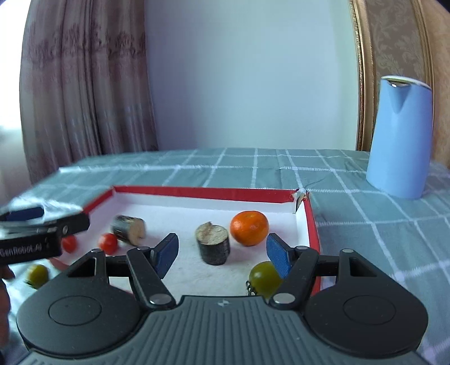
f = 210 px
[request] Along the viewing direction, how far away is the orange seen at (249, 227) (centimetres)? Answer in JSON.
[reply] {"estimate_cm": 22.3}
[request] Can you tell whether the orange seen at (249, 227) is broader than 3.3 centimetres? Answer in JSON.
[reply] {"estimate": true}
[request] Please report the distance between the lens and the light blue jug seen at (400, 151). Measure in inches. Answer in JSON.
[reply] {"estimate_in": 10.9}
